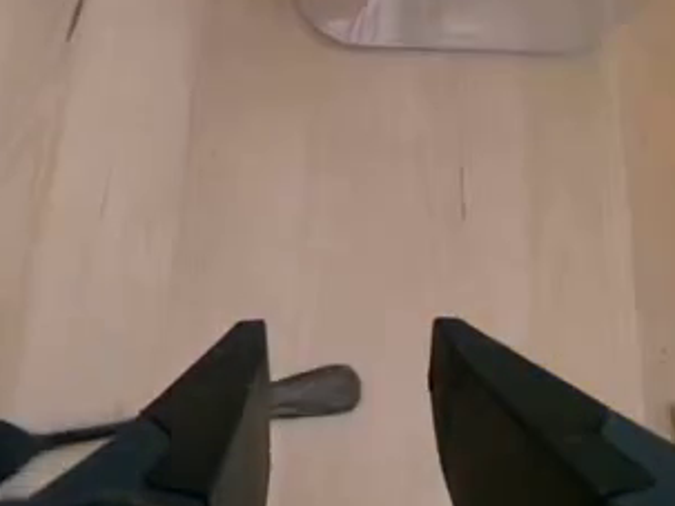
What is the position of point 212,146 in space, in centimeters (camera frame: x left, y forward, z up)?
(5.0, 28.1, 4.2)

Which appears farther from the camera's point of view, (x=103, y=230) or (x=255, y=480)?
(x=103, y=230)

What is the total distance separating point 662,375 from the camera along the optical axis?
296 millimetres

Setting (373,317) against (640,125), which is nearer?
(373,317)

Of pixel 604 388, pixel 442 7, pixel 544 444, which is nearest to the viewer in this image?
pixel 544 444

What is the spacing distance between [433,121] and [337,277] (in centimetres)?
8.2

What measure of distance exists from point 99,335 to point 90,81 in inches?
4.00

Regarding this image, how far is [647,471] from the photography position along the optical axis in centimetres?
6.6

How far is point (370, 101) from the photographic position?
0.993ft

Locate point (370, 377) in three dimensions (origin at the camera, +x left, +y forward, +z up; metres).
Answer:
(-0.012, 0.268, -0.046)

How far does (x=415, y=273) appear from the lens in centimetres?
28.5

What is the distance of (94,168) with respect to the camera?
267mm

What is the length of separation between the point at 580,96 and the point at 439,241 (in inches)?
3.91

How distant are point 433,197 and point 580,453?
0.232 metres

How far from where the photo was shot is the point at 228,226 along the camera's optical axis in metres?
0.273

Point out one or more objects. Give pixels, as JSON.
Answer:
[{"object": "dark fork", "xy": [79, 435]}]

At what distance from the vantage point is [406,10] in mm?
321

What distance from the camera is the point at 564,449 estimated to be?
0.070 meters
